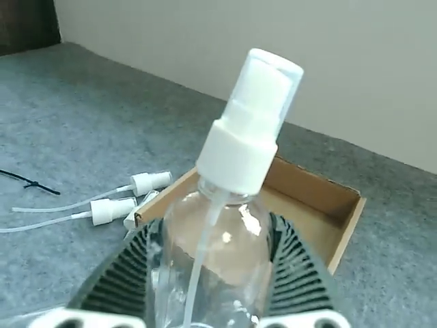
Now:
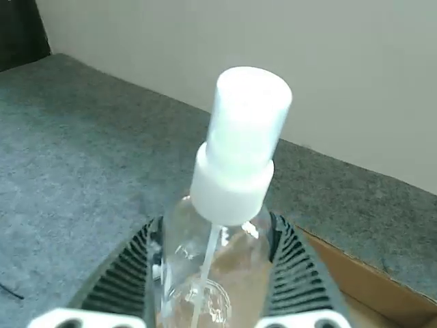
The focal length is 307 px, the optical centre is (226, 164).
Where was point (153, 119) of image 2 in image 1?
[154, 93]
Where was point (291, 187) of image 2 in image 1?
hidden
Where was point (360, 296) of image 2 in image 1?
[310, 200]
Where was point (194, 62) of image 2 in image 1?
[189, 48]
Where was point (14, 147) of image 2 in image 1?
[37, 104]
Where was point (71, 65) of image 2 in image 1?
[80, 51]
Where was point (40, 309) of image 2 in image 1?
[71, 202]
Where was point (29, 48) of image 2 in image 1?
[43, 35]
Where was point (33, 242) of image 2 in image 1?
[62, 163]
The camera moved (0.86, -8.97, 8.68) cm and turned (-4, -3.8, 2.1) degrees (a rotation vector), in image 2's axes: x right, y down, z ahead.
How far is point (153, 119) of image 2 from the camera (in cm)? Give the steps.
Match in image 1: (154, 93)
Lens distortion: small
Without the rotation = (154, 93) rotated by (4, 3.8, -2.1) degrees = (171, 74)
Disparity in y = 74 - 119 = -45 px
Pixels from centre = 74 - 164 = -90 px
Depth = (focal length × move down - pixels from centre × move ahead) / disparity = (307 × (-8.97) - (-90) × 8.68) / (-45) = (-2753.79 - (-781.2)) / (-45) = -1972.59 / (-45) = 43.8 cm
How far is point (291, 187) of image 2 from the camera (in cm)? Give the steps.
Match in image 1: hidden, so can't triangulate
Depth by eye ≈ 34.2 cm
